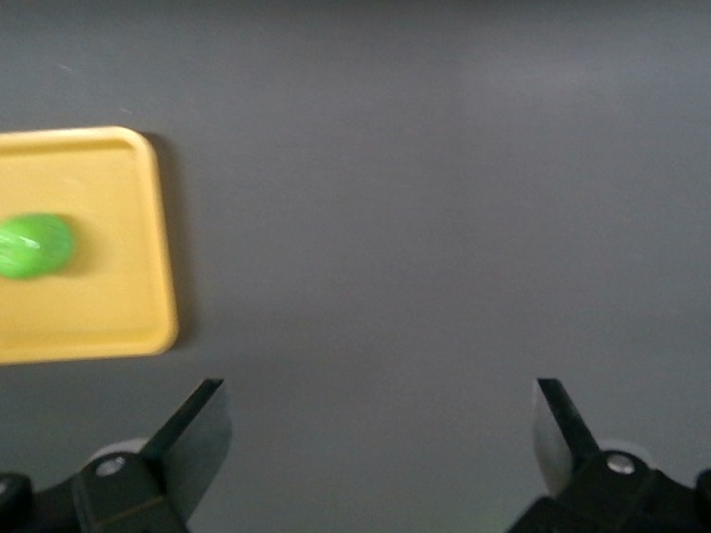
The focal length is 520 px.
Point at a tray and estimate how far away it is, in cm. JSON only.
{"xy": [107, 307], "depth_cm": 62.0}
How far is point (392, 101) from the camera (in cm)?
59.1
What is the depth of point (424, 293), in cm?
62.2
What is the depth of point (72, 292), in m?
0.618
